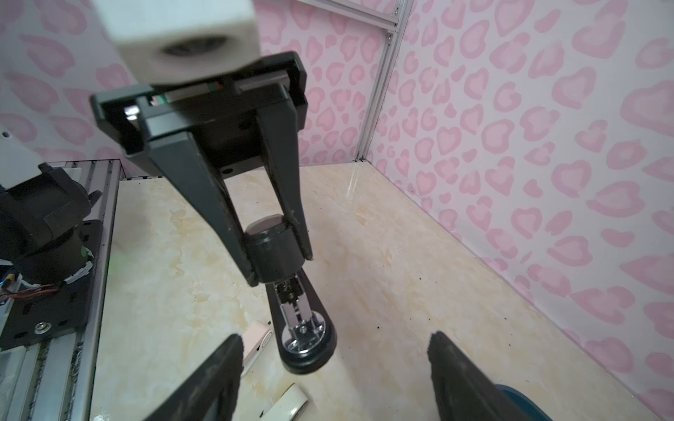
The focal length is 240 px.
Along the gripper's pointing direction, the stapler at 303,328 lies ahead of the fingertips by 1.2in.
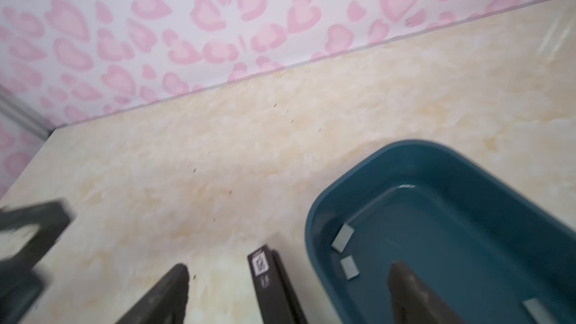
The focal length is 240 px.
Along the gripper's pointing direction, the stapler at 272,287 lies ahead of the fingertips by 3.0in.
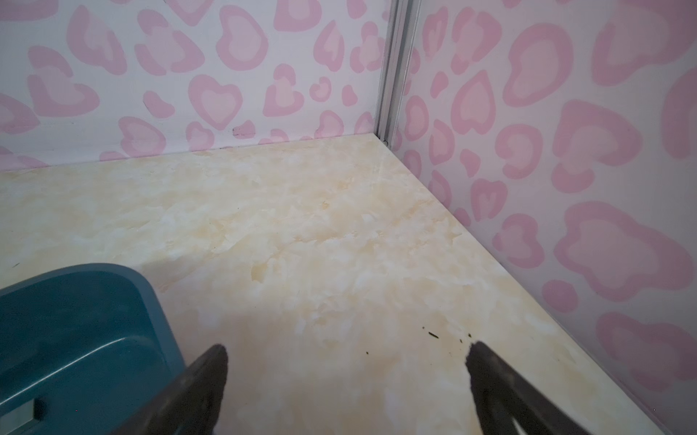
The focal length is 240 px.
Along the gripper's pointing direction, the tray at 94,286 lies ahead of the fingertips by 2.3in.
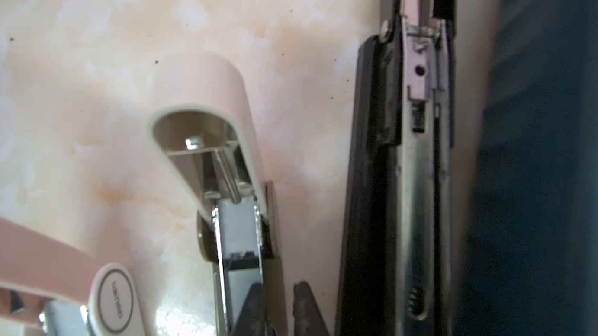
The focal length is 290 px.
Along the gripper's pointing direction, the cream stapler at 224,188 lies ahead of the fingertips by 0.7in.
